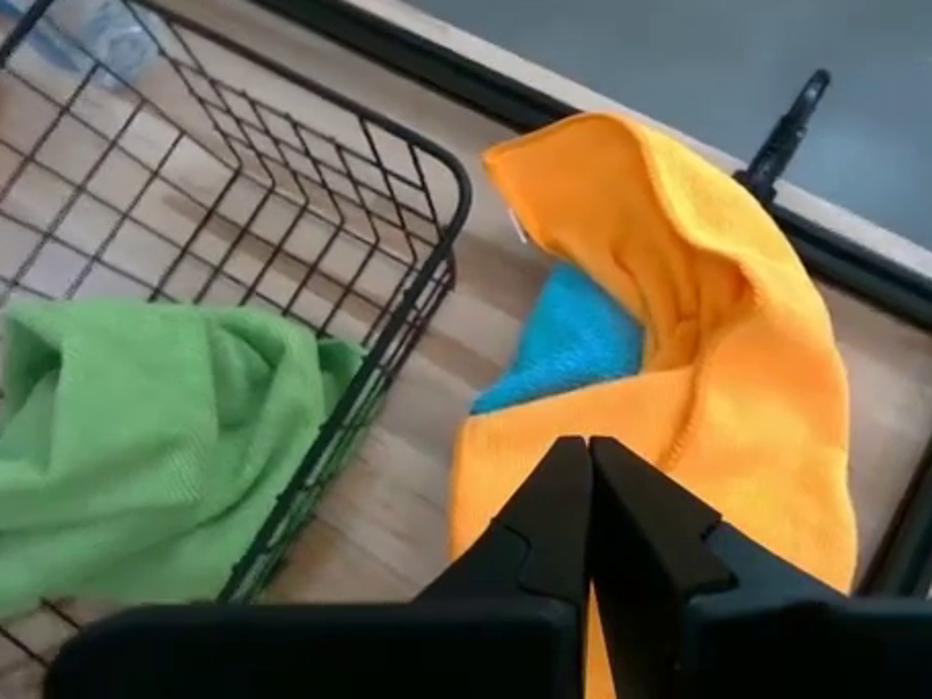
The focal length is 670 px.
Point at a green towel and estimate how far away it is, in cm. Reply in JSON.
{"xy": [105, 501], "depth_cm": 25.6}
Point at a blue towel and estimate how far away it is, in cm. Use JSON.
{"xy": [580, 347], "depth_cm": 33.2}
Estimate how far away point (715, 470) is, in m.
0.30
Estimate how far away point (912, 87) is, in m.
1.32
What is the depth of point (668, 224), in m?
0.33
